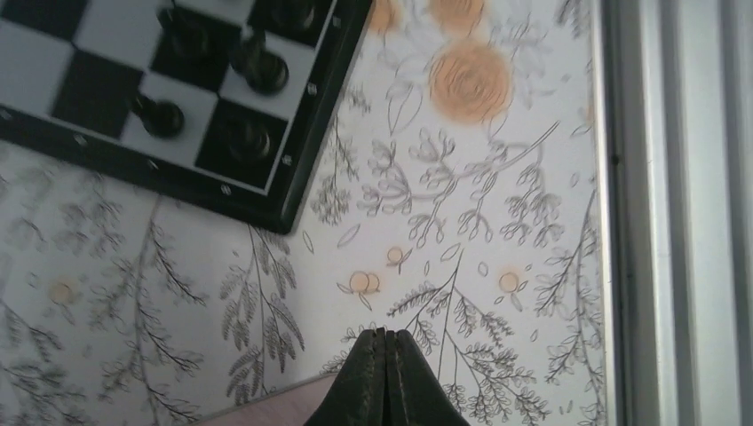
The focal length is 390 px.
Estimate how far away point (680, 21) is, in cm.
18.3
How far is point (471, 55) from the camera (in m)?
0.18
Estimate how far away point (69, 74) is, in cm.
15.8
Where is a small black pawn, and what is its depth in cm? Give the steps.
Pixel: (161, 114)
Endpoints: (131, 111), (183, 124)
Size in pixels = sqrt((183 - 131)^2 + (124 - 111)^2) = 54 px
Actual size: about 2.2 cm
Depth = focal length * actual size / size in pixels = 390 * 2.2 / 54 = 15.9 cm
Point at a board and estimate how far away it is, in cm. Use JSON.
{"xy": [90, 55], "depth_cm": 15.8}
